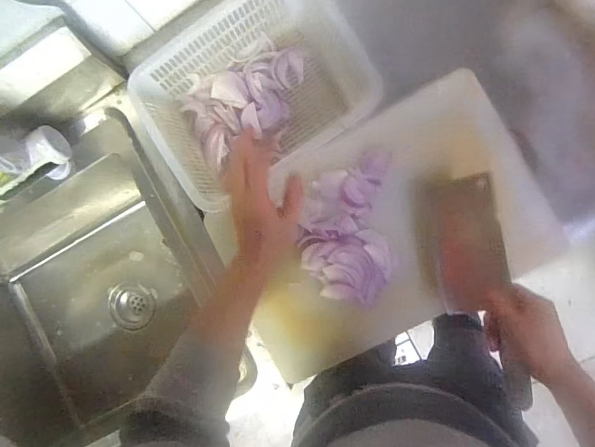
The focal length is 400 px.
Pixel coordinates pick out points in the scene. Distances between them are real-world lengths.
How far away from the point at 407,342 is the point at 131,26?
43.47 inches

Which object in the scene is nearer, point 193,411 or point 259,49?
point 193,411

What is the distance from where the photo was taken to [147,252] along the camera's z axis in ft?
2.994

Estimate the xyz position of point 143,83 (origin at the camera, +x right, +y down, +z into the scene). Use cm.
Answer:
(-22.3, -20.0, 59.7)

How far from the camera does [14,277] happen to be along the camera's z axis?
90.8cm

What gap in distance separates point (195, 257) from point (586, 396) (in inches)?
20.96

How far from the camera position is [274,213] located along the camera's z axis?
468 millimetres

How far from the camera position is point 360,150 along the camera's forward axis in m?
0.583

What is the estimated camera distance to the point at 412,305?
0.541m

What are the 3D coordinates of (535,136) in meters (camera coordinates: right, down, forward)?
(0.348, -0.125, 0.602)

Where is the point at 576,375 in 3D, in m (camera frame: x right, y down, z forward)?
(0.298, 0.163, 0.417)

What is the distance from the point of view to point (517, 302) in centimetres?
47.7

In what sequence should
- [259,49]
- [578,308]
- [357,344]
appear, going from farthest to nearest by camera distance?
[578,308] > [259,49] > [357,344]

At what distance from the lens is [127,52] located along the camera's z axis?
0.689 metres

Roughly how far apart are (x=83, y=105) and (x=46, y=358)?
0.572 metres

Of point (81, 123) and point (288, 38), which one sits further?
point (81, 123)

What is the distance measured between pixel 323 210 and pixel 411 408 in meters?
0.292

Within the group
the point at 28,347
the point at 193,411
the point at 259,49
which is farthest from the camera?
the point at 28,347

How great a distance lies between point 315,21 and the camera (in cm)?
61.6

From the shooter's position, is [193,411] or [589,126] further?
[589,126]

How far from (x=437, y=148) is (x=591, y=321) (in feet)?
3.567

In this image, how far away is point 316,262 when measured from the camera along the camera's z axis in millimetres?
575

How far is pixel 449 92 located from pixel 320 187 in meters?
0.218
